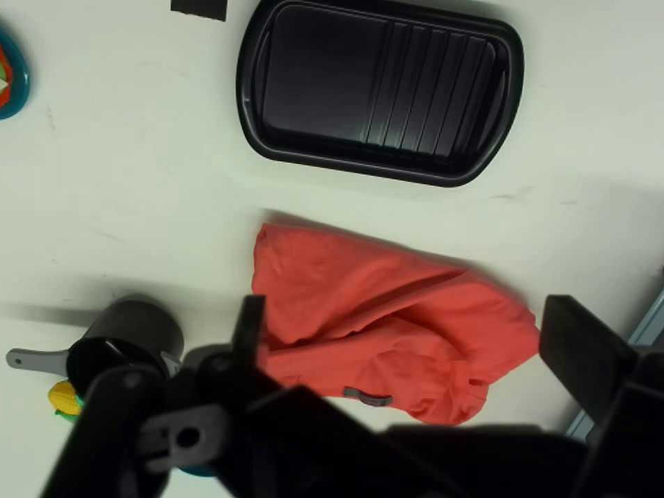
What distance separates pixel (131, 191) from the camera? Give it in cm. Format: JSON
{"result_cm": 53.4}

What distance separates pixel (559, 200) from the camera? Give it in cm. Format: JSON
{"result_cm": 54.9}

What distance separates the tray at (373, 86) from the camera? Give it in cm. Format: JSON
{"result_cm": 47.9}

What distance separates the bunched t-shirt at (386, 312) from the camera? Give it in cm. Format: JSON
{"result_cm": 54.9}

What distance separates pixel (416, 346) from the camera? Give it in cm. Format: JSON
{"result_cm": 57.0}

